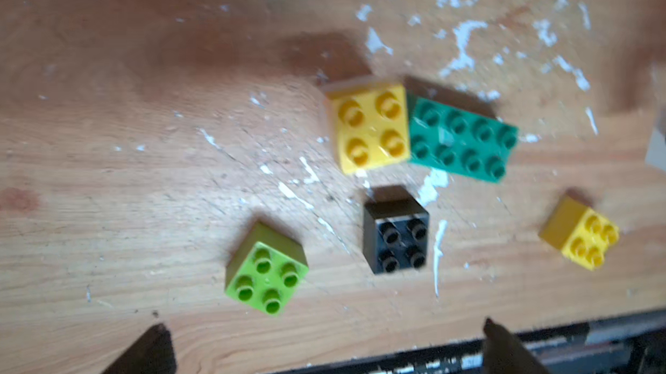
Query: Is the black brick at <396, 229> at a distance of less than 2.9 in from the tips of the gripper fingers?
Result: No.
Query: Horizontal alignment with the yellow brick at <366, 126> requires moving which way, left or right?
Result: Right.
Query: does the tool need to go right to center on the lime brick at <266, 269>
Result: No.
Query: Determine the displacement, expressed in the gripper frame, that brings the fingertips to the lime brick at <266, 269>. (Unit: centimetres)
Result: Left by 2.8 cm; down by 4.8 cm; forward by 7.1 cm.
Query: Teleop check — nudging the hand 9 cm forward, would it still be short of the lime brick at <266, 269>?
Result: No.
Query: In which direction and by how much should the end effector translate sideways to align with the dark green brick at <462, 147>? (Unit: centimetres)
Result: Right by 7.3 cm.
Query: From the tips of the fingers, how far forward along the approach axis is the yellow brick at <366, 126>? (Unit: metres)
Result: About 0.076 m.
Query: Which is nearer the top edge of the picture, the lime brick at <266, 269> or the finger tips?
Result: The lime brick at <266, 269>.
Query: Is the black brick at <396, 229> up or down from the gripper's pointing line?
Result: Down.
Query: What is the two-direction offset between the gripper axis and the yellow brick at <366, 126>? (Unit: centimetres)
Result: Right by 1.8 cm; up by 2.4 cm.
